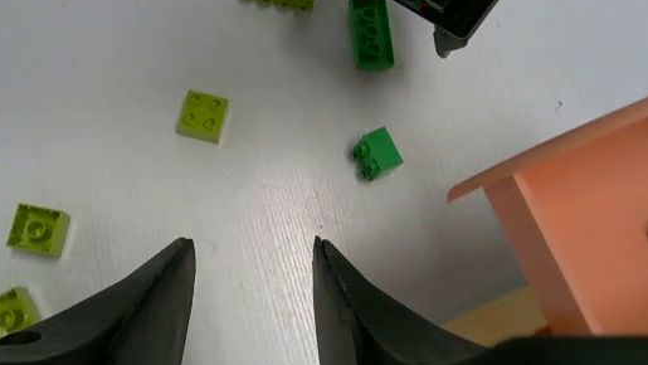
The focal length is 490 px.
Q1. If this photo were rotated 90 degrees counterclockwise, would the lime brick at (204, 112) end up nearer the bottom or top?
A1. Bottom.

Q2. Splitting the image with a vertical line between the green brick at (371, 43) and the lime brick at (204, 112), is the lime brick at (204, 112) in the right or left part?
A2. Left.

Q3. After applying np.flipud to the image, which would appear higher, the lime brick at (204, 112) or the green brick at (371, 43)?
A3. The lime brick.

